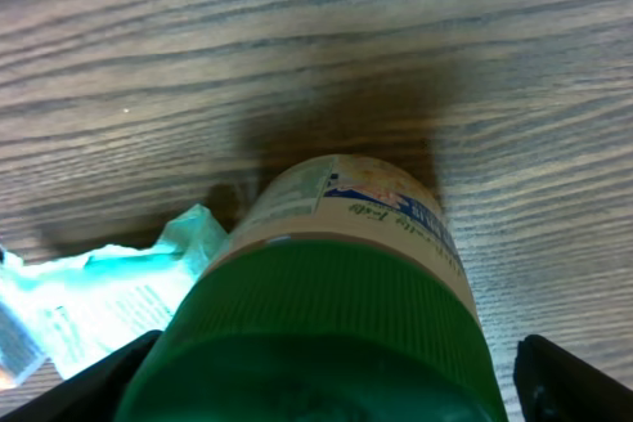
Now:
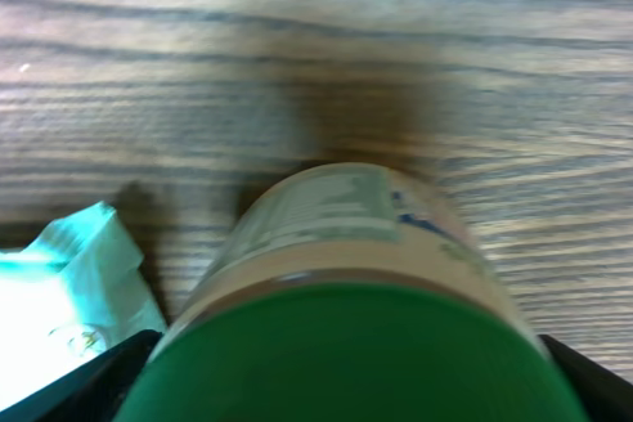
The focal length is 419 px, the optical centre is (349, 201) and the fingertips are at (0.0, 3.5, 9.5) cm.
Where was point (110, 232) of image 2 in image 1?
[209, 225]
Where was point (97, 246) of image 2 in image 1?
[202, 236]
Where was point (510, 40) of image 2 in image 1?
[505, 14]
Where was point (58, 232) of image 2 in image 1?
[173, 230]
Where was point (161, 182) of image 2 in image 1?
[238, 182]
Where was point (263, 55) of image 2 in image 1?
[300, 67]
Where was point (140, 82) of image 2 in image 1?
[210, 106]
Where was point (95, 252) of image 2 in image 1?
[202, 241]
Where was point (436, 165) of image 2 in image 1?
[459, 131]
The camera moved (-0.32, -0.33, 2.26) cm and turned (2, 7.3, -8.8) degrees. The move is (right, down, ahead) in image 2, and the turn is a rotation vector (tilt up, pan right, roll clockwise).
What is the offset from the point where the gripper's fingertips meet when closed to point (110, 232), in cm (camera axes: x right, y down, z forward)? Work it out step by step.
Match in image 1: (209, 225)
Lens distortion: small, but the point shifts too little to triangulate reliably
Depth ≈ 9.6 cm
Right of the camera = (x - centre x) * depth / focal length = (110 - 349) * 9.6 / 419 = -5.5 cm
Down from the camera = (y - centre y) * depth / focal length = (232 - 201) * 9.6 / 419 = 0.7 cm
From the fingertips = (right, down, depth) - fingertips = (-5.5, 0.7, 9.6) - (0.0, 3.5, 9.5) = (-5.5, -2.8, 0.1) cm
Between the fingers? no
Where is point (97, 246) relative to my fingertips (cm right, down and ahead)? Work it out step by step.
Match in image 1: (202, 236)
Lens distortion: small, but the point shifts too little to triangulate reliably
Depth ≈ 9.3 cm
Right of the camera = (x - centre x) * depth / focal length = (97 - 349) * 9.3 / 419 = -5.6 cm
Down from the camera = (y - centre y) * depth / focal length = (246 - 201) * 9.3 / 419 = 1.0 cm
From the fingertips = (right, down, depth) - fingertips = (-5.6, 1.0, 9.3) - (0.0, 3.5, 9.5) = (-5.6, -2.5, -0.2) cm
Between the fingers? no
